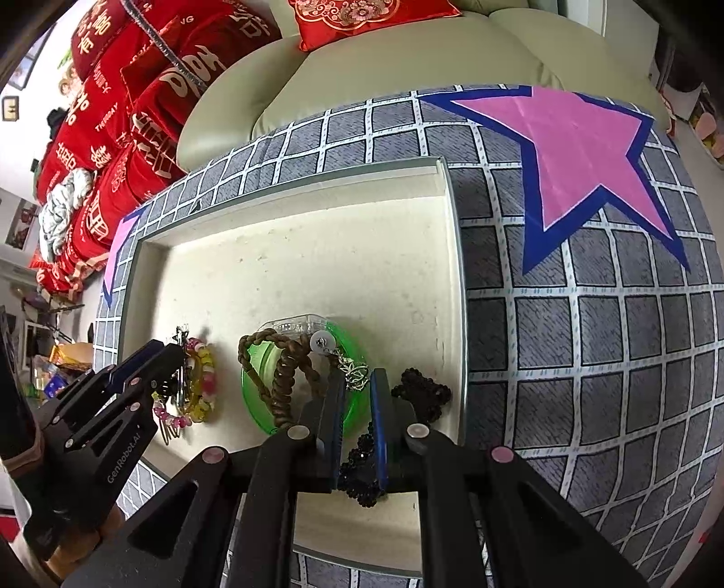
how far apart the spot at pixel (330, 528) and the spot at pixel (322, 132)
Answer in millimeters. 288 millimeters
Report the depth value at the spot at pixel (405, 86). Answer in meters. 0.301 meters
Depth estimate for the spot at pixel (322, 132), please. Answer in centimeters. 19.9 centimeters
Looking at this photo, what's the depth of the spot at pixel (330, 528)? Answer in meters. 0.128 meters
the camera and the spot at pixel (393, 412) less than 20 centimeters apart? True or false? True
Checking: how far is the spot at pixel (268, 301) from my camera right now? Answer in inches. 7.0 inches
